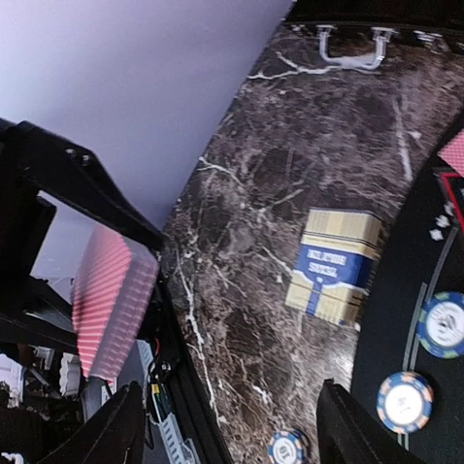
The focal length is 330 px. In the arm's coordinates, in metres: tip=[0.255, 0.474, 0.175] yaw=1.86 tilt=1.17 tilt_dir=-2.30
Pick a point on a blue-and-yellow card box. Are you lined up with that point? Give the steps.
Blue-and-yellow card box: pixel (341, 240)
Going straight down, the gripper lands at: (416, 377)
Gap right in the picture ~ -0.043 m
Gap up in the picture ~ 0.113 m
Picture right, in the arm's axes = (cos(yaw), sin(yaw)) = (cos(1.86), sin(1.86)) = (-0.285, 0.958)
Picture up, in the arm's axes = (-sin(yaw), cos(yaw)) = (-0.958, -0.285)
Move = gap right * picture right + gap up * picture up = -0.043 * (-0.285, 0.958) + 0.113 * (-0.958, -0.285) = (-0.096, -0.073) m
New position = tip + move = (0.255, 0.474) + (-0.096, -0.073) = (0.159, 0.401) m
Distance to move = sqrt((-0.096)**2 + (-0.073)**2) = 0.121 m
Lined up (within 0.02 m)? 0.121 >= 0.02, so no
